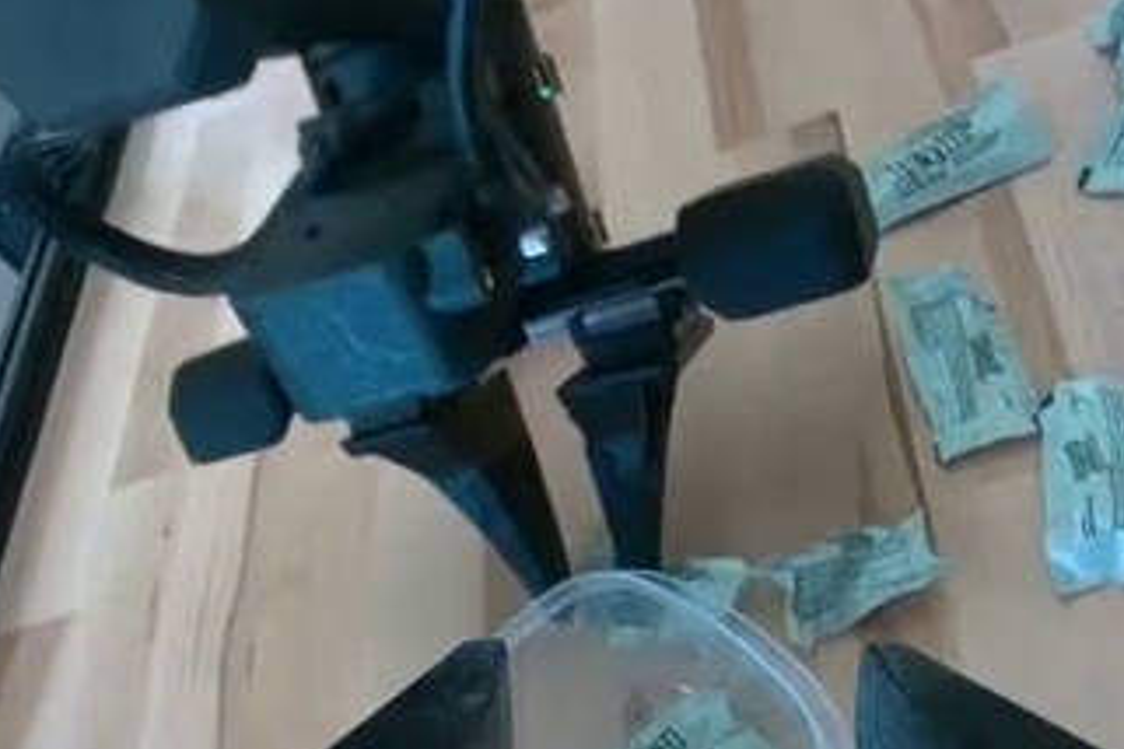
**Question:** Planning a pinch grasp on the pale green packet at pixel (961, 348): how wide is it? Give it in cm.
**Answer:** Close to 2.7 cm.

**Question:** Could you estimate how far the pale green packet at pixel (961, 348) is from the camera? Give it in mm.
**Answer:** Around 304 mm.

